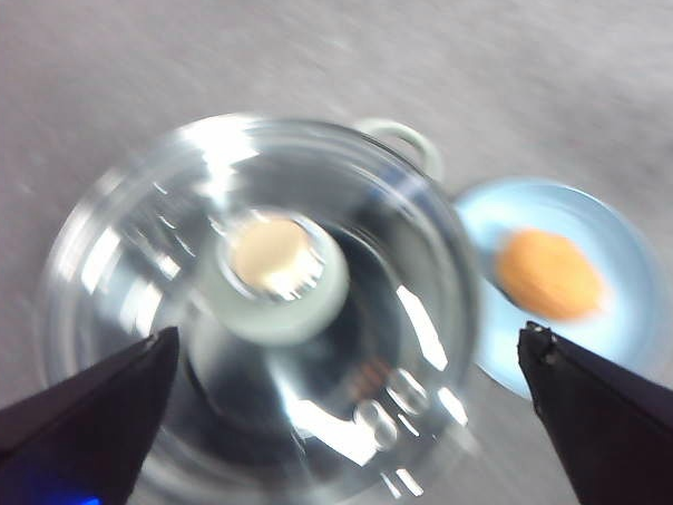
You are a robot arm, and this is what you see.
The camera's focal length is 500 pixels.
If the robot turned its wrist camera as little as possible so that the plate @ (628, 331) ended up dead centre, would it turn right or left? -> Right.
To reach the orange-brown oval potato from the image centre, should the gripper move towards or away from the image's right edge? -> Towards.
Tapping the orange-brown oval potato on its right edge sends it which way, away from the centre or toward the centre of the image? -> Toward the centre.
